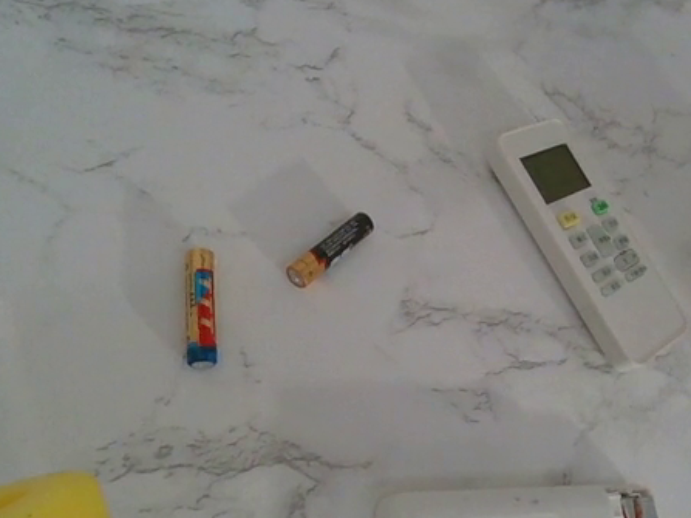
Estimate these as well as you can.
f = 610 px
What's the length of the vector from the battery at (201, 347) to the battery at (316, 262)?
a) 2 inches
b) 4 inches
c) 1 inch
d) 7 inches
a
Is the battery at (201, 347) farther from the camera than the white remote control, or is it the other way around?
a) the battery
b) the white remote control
b
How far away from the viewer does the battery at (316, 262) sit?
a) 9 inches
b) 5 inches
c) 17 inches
a
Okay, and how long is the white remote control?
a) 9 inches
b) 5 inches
b
